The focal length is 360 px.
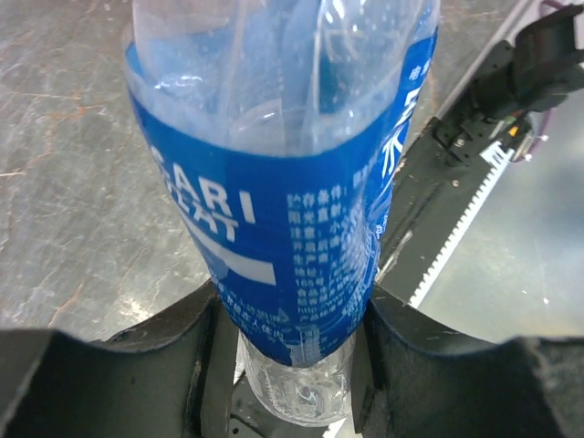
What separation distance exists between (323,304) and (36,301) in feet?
1.179

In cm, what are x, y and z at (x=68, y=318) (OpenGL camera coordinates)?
(-21.7, -9.3, -33.6)

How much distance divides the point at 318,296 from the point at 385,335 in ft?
0.070

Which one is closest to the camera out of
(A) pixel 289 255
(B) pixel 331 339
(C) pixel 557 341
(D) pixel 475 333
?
(C) pixel 557 341

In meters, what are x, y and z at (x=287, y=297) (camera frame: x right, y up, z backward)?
(-0.002, -0.016, -0.073)

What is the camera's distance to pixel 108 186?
354 millimetres

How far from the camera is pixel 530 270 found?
0.499 m

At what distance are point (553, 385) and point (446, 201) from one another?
0.465 metres

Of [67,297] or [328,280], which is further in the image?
[67,297]

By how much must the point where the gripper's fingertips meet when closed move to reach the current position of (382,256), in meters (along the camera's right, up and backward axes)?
(0.105, -0.025, -0.284)

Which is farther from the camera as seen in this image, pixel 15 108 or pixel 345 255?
pixel 15 108

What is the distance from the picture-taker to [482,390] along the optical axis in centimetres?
4.8

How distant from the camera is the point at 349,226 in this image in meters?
0.064

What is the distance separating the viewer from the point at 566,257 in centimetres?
52.1

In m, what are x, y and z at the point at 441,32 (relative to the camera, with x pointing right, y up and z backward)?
(0.198, 0.259, -0.489)

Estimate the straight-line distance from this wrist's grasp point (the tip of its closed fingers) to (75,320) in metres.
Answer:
0.292

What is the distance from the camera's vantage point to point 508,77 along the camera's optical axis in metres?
0.420

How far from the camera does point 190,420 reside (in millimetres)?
69

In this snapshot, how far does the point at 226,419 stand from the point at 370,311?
0.060 m

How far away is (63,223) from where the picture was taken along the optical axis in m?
0.340

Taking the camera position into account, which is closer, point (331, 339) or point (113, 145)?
point (331, 339)

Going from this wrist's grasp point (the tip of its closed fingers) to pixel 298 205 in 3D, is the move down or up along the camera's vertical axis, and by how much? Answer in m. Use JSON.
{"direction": "up", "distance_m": 0.022}

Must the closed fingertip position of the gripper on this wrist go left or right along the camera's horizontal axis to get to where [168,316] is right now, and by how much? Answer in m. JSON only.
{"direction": "left", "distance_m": 0.029}

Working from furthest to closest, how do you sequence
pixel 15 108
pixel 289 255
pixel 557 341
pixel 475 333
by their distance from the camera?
1. pixel 475 333
2. pixel 15 108
3. pixel 289 255
4. pixel 557 341

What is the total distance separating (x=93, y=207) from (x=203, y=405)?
1.078 ft

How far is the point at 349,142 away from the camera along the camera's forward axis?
5.3 cm

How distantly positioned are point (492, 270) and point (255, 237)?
1.648 feet
